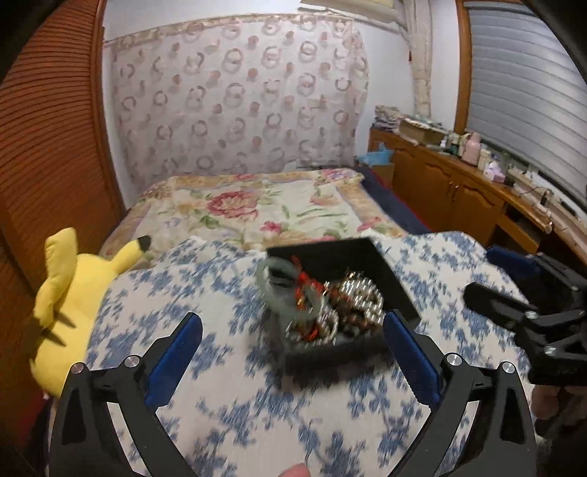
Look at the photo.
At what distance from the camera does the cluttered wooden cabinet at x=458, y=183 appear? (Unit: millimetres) around 1124 millimetres
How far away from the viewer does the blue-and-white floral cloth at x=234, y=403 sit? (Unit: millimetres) around 167 millimetres
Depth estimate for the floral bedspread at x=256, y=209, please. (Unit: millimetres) around 1006 millimetres
